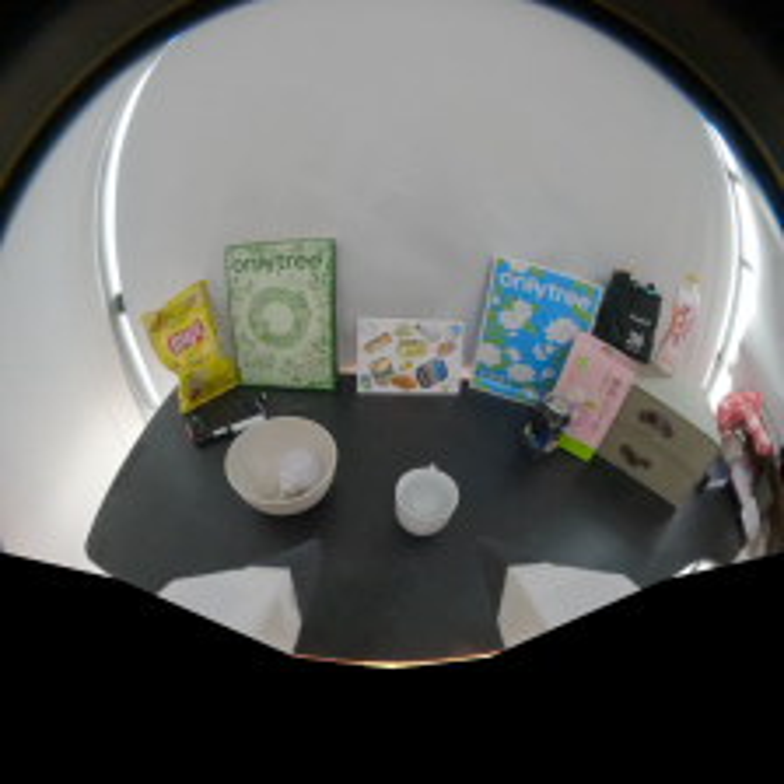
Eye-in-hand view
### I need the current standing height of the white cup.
2.8 in

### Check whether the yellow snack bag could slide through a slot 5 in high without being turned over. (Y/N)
N

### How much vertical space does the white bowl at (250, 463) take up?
2.6 in

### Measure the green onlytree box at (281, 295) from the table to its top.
10.9 in

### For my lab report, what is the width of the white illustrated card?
5.4 in

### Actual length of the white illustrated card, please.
7.9 in

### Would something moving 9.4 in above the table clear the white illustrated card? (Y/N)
Y

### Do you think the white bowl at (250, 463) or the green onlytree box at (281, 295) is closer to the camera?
the white bowl

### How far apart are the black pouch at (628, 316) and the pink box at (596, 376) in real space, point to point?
6.5 in

